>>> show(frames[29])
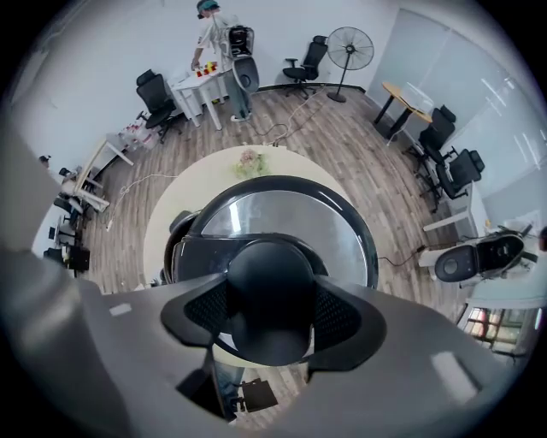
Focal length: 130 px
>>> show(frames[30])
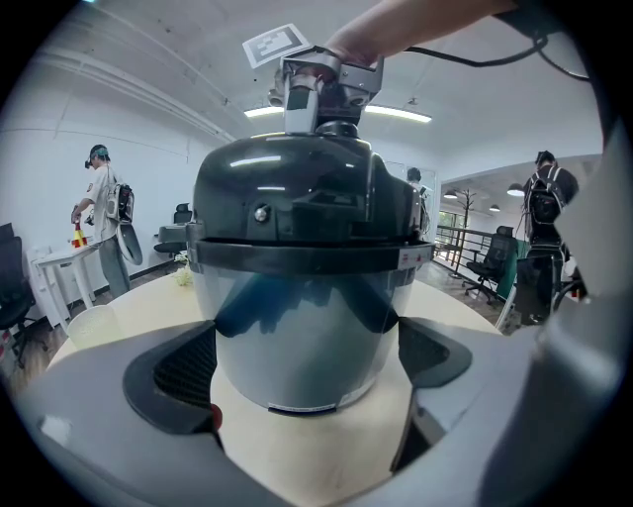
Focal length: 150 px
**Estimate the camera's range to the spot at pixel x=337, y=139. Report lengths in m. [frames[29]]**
1.59m

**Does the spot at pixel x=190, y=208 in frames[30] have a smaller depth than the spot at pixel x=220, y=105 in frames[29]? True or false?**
False

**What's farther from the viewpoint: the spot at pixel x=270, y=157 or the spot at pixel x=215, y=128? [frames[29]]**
The spot at pixel x=215, y=128

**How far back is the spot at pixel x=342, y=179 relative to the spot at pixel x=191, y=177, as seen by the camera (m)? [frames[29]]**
0.81m

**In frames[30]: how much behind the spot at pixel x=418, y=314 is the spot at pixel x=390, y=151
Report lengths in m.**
2.85m

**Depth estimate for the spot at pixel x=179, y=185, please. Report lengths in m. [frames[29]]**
0.57m

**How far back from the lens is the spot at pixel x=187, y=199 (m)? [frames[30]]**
2.53m

